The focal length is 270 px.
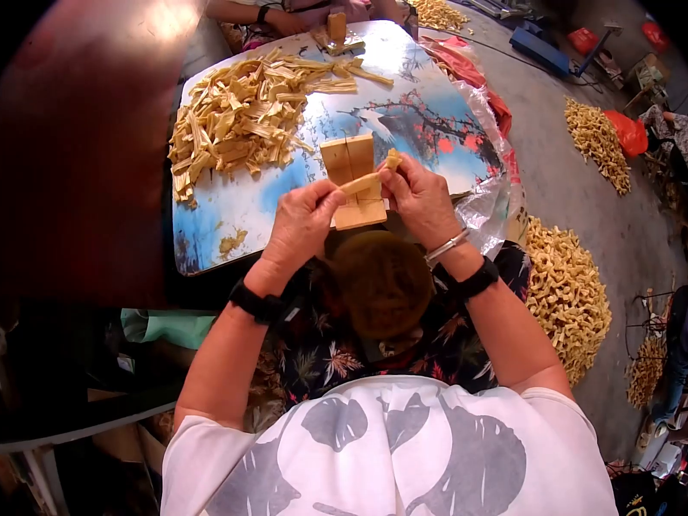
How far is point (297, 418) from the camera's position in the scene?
258 mm

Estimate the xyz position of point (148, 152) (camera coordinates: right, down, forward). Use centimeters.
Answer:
(-40.2, -22.9, 40.8)

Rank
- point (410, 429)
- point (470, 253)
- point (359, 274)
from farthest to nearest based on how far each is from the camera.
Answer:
point (359, 274) > point (470, 253) > point (410, 429)

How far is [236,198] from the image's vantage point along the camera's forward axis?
0.410m

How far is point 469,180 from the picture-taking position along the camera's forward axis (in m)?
0.383

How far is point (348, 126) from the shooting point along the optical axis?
1.382 feet

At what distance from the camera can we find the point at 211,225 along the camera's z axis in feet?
1.314

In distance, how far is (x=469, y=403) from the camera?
0.225 m

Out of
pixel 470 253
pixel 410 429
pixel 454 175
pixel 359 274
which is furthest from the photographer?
pixel 359 274

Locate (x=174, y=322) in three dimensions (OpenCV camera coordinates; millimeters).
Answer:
(-432, 155, 562)

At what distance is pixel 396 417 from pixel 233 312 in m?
0.213

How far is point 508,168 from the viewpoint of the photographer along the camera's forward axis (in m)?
0.390

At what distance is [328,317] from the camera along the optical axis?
490mm

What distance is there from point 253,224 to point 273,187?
69mm

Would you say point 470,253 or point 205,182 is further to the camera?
point 205,182

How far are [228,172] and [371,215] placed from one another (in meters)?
0.259

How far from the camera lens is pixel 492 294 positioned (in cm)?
26.1

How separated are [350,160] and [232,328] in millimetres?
261

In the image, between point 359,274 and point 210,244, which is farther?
point 359,274

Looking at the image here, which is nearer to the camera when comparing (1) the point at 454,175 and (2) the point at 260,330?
(2) the point at 260,330

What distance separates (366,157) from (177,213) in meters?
0.349

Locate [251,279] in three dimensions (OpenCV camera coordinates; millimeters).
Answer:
(-100, 22, 274)

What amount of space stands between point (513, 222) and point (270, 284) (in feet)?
2.133
